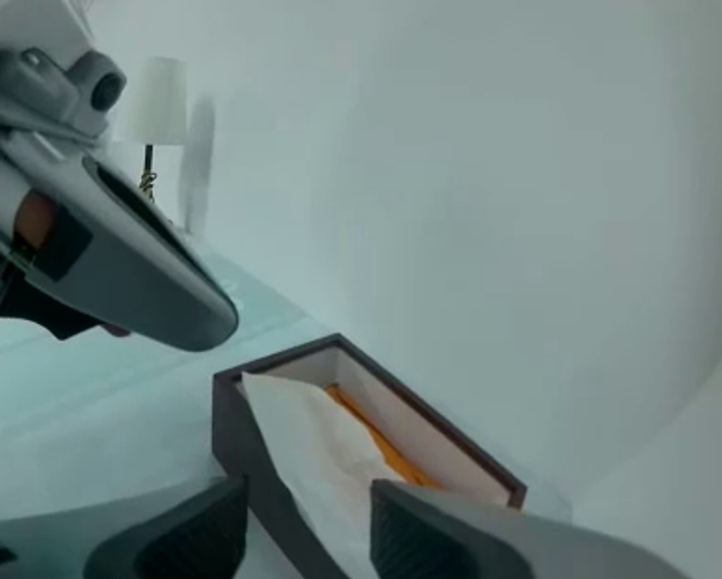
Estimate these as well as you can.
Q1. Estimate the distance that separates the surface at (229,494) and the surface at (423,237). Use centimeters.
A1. 33.4 centimeters

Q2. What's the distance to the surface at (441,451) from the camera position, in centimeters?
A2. 19.8 centimeters

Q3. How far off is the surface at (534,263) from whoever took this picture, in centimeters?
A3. 29.5 centimeters

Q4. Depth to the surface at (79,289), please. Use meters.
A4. 0.054 meters

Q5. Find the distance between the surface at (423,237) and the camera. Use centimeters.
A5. 35.4 centimeters

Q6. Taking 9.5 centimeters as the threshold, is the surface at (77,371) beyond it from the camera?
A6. yes

